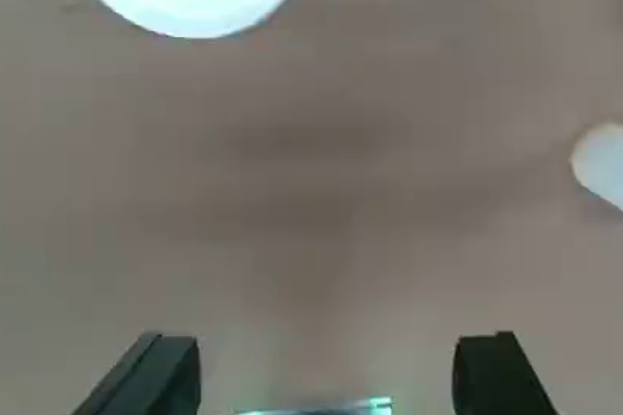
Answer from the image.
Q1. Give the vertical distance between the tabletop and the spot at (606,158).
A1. Its height is 4 cm.

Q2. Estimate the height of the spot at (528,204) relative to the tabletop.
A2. It's 0 cm up.

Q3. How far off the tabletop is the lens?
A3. The camera is at 50 cm.

